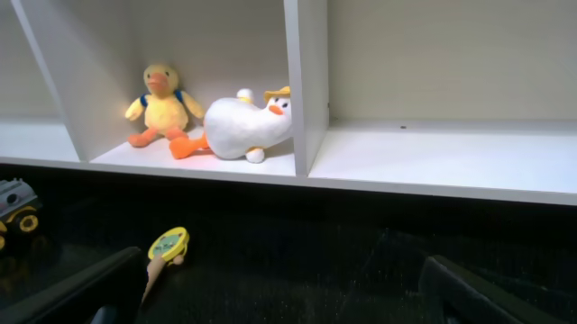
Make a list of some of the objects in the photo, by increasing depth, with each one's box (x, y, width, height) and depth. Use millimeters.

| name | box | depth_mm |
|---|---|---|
| white duck plush toy | [169, 86, 123, 77] | 347 |
| gray toy truck | [0, 179, 41, 73] | 400 |
| yellow duck plush toy | [125, 65, 80, 83] | 455 |

